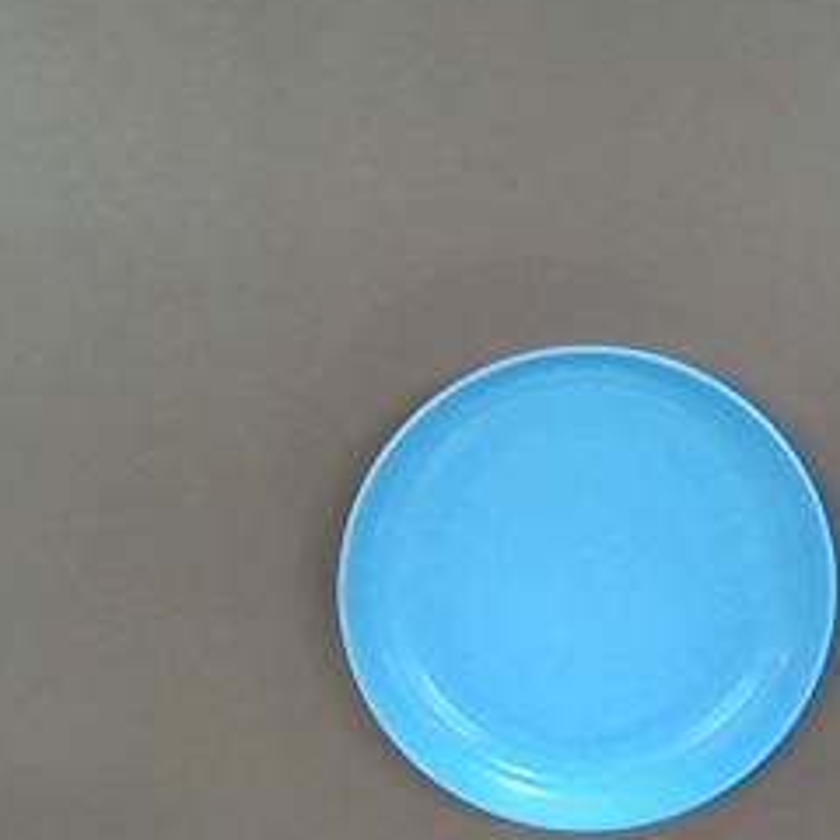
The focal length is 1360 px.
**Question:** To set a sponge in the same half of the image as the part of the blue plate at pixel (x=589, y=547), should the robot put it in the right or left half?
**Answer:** Right

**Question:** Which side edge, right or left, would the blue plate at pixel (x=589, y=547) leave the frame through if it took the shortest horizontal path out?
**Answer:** Right

